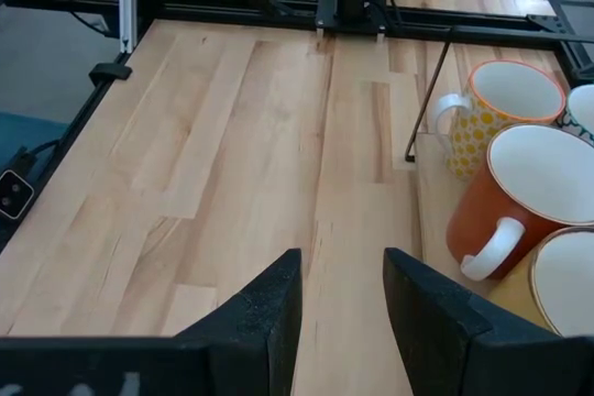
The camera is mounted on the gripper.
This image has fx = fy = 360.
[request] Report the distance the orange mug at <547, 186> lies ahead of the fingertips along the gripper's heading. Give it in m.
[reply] It's 0.142 metres.
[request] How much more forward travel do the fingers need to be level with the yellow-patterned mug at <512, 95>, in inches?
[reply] It's 10.8 inches.
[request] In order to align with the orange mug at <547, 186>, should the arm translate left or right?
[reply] Right, that's it.
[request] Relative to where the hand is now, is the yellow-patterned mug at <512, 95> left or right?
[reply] Hmm, right.
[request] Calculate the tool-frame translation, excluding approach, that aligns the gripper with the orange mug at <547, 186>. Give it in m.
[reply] It's 0.155 metres to the right and 0.023 metres down in the gripper's frame.
